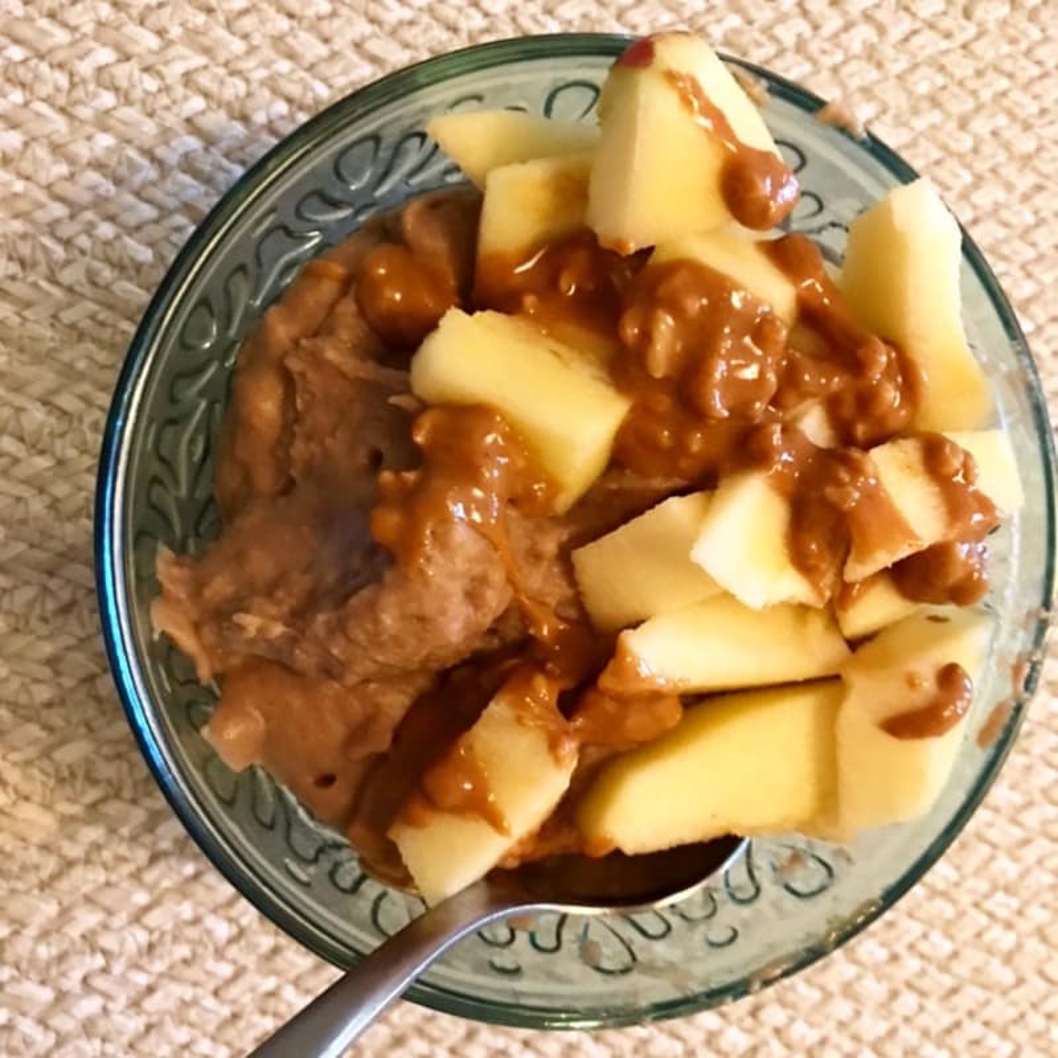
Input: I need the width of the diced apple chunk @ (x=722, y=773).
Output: 18 mm
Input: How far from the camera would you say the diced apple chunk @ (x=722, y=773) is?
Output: 279 mm
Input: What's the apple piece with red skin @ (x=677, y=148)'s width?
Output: 26 mm
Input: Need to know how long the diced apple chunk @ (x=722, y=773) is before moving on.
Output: 36 mm
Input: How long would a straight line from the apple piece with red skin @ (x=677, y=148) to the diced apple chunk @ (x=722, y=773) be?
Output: 80 mm
